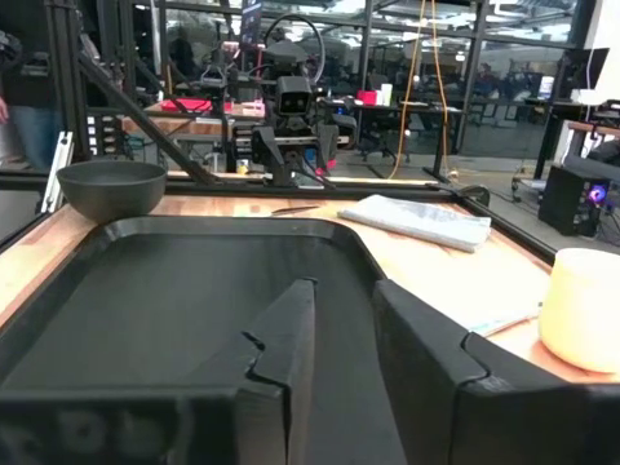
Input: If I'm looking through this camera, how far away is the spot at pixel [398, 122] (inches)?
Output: It's 178 in away.
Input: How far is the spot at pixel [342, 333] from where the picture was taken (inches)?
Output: 16 in or so.
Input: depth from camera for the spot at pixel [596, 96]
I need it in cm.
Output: It's 348 cm away.
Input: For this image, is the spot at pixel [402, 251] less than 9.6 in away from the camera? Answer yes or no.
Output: No.
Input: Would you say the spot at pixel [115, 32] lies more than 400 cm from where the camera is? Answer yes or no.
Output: No.
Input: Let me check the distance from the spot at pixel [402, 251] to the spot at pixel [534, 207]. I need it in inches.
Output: Around 144 in.
